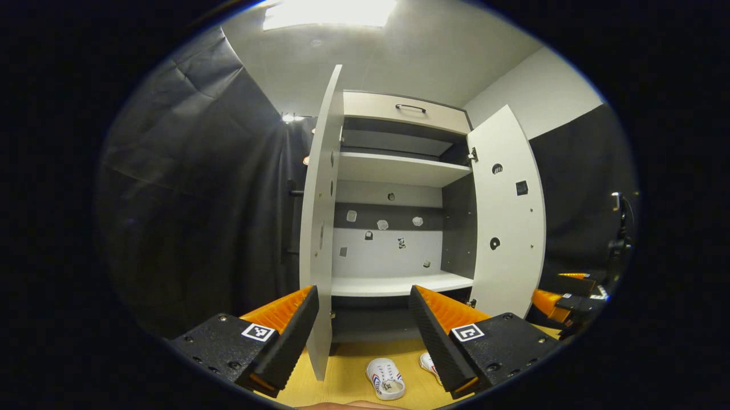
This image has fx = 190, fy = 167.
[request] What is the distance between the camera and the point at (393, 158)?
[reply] I'd say 54.0 centimeters.
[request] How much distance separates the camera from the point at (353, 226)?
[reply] Depth: 72.4 centimeters.
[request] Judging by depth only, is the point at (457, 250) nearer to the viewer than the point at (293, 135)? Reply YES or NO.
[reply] YES
